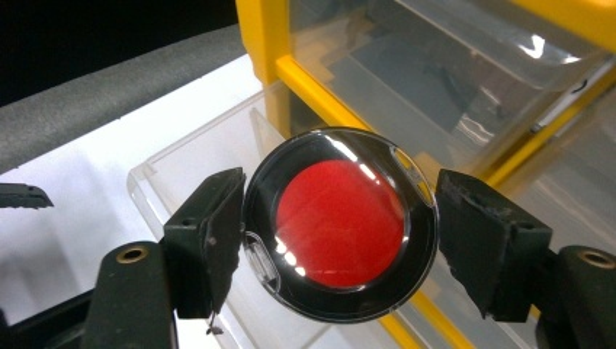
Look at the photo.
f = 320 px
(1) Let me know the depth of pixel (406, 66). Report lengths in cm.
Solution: roughly 11.5 cm
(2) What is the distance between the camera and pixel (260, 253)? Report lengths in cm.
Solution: roughly 8.2 cm
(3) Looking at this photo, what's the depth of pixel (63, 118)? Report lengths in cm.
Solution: roughly 116.2 cm
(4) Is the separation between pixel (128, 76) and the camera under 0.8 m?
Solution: no
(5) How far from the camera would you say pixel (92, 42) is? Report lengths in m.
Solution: roughly 1.159 m
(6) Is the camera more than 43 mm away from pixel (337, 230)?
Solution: yes
